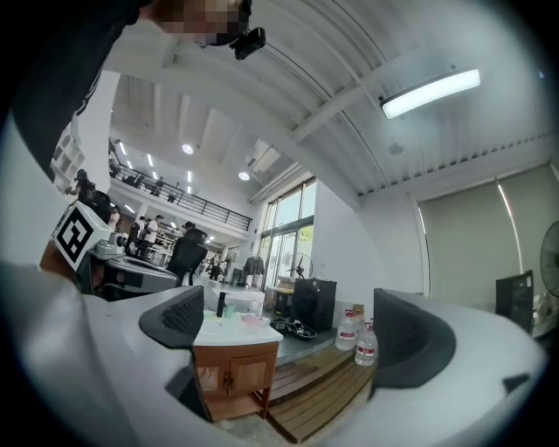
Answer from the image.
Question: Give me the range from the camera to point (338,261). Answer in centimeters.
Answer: 294.7 cm

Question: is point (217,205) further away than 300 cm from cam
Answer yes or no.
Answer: yes

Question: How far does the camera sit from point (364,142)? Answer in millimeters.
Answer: 1667 mm

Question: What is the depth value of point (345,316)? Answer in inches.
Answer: 67.5 in

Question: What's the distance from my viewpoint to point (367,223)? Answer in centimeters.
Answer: 265.8 cm

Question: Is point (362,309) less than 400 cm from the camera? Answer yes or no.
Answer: yes

